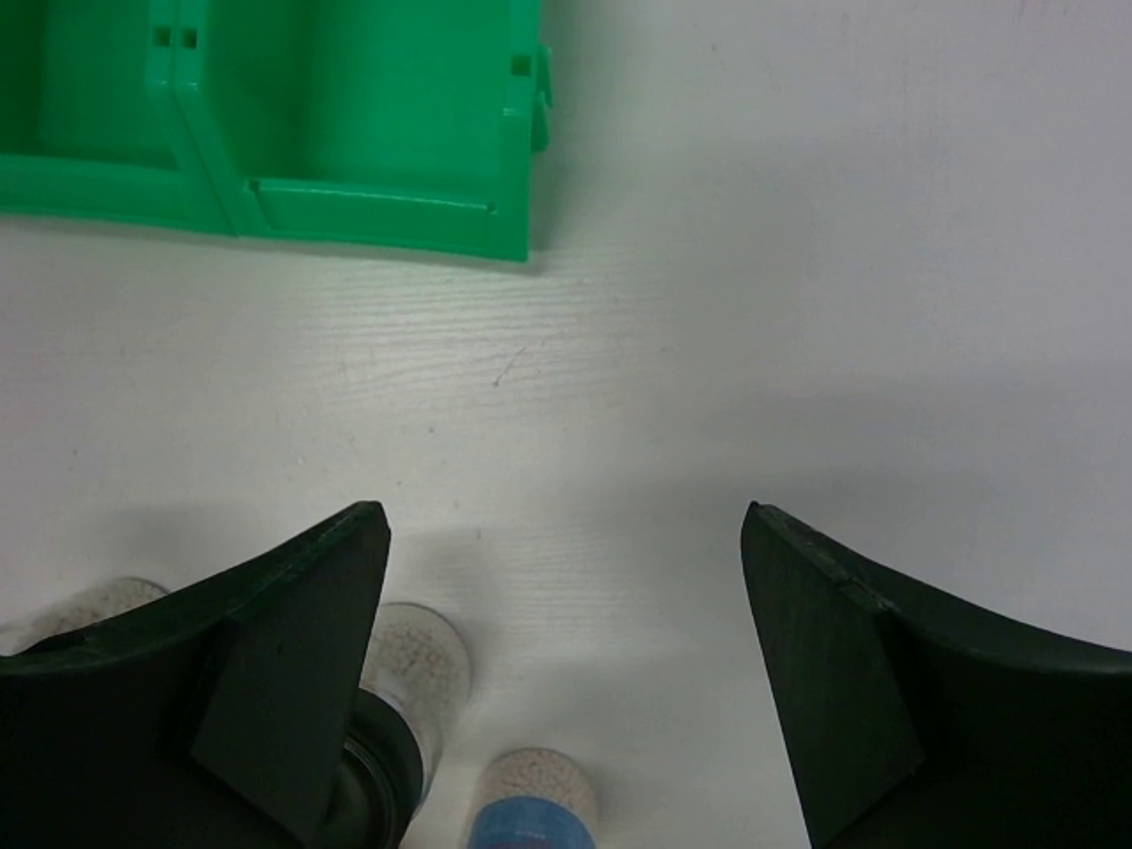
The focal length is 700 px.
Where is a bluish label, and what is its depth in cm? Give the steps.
Position in the image: (513, 823)
Endpoints: (474, 823), (581, 823)
Size in the image = 581 - 474 = 107 px
Physical size ≈ 4.1 cm
Depth = focal length × physical size / size in the image = 700 × 4.1 / 107 = 26.8 cm
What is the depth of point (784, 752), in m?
0.311
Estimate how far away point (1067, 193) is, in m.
0.291
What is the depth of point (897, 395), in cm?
29.9
